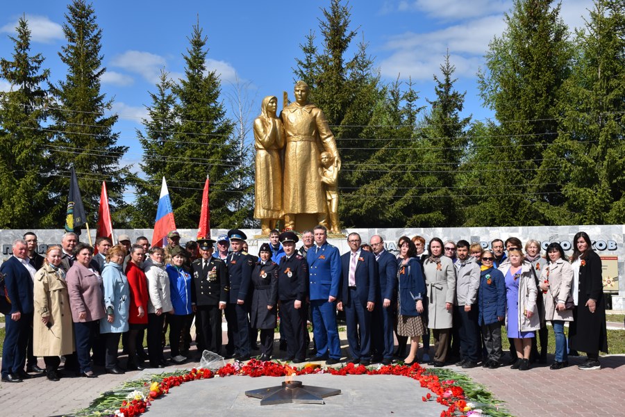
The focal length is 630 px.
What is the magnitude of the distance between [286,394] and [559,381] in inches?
115

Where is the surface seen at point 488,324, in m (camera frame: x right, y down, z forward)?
(2.08, 1.38, 7.43)

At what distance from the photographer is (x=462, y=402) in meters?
5.28

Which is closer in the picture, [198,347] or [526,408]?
[526,408]

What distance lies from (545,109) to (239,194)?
1228 cm

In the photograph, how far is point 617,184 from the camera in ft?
70.3

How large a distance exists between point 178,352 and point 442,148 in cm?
1939

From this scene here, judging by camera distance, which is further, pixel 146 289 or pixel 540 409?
pixel 146 289

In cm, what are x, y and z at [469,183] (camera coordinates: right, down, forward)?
(648, -105, 2600)

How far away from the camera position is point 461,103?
2653cm

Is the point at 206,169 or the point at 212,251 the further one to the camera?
the point at 206,169

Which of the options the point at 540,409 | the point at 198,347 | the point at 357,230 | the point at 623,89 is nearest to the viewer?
the point at 540,409

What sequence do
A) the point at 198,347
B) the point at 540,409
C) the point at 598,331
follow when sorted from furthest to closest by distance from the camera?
the point at 198,347 > the point at 598,331 > the point at 540,409

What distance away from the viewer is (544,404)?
219 inches

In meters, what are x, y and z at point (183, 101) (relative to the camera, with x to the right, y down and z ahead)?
(-5.37, -4.44, 26.19)

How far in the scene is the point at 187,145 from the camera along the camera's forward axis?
82.2 ft

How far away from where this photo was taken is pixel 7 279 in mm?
6984

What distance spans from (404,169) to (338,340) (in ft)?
58.2

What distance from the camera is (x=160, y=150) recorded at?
81.3 feet

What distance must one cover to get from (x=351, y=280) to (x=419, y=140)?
63.9 ft

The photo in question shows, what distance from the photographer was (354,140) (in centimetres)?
2494

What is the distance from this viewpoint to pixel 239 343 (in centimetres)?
814

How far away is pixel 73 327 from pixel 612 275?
39.6 feet
